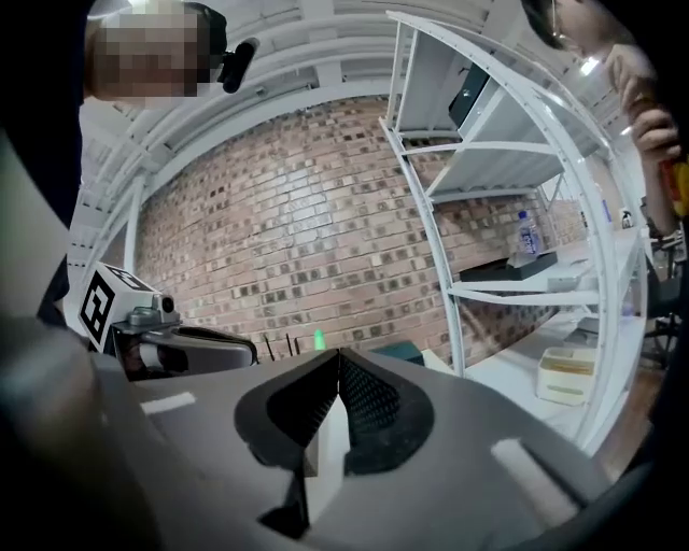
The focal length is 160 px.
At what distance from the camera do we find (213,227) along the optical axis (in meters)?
0.781

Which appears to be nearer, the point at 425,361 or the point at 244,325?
the point at 425,361

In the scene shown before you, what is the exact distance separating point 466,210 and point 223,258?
1280mm

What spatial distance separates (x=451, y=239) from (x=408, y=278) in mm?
281

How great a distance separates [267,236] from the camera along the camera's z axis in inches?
29.42

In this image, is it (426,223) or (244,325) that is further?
(244,325)

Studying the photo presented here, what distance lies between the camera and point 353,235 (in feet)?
2.333

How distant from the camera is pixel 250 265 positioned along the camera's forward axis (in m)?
0.744

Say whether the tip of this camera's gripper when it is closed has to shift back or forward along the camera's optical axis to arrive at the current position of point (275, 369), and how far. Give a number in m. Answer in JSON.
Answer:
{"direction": "back", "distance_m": 0.041}

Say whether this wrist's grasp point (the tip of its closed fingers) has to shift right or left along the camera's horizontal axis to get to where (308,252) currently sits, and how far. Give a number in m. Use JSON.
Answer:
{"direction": "left", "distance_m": 0.153}

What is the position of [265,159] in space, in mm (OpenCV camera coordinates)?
(-455, -643, 783)

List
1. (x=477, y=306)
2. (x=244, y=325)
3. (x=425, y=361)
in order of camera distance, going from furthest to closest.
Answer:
(x=244, y=325), (x=477, y=306), (x=425, y=361)

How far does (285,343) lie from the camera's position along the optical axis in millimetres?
698

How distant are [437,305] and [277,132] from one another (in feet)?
4.313

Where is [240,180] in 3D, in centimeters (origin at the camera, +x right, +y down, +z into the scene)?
(-60.4, -53.0, 78.8)

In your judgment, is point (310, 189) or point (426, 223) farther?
point (310, 189)

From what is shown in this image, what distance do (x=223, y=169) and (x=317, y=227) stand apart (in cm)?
80.2

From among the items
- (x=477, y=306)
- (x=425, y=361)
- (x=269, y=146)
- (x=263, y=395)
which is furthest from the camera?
(x=269, y=146)

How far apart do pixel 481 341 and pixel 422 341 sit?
31.6 centimetres

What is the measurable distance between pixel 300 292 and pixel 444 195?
0.782m

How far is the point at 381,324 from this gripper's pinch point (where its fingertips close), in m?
0.612

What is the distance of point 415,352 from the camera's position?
0.526m

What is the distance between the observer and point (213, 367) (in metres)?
0.103

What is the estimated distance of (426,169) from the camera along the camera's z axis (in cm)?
70.3

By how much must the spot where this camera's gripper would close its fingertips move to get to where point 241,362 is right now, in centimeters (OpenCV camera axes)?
(-8.2, 2.6, 1.0)

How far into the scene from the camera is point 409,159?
2.156 feet

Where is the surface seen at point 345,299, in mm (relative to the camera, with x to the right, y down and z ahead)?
(5, 125, 692)
